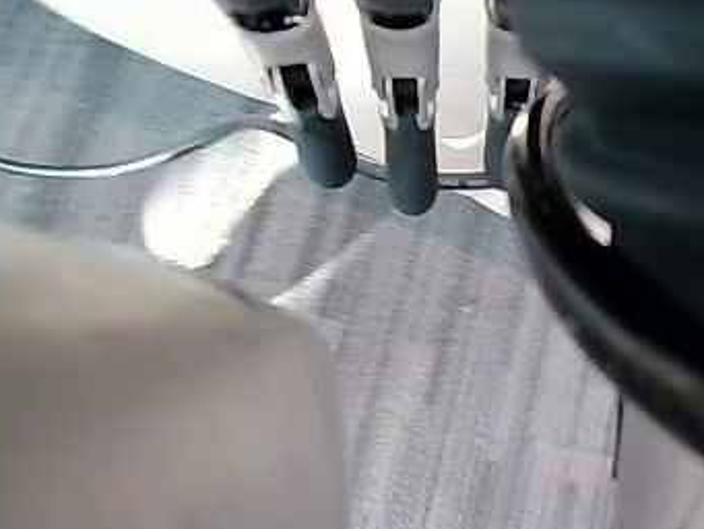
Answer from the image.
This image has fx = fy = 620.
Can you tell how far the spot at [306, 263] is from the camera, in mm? 656
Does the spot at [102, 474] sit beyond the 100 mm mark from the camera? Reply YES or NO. NO
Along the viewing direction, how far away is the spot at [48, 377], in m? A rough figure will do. 0.08
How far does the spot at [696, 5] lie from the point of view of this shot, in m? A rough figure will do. 0.04
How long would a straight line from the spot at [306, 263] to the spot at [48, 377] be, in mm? 579
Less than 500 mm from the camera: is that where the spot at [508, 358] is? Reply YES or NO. NO
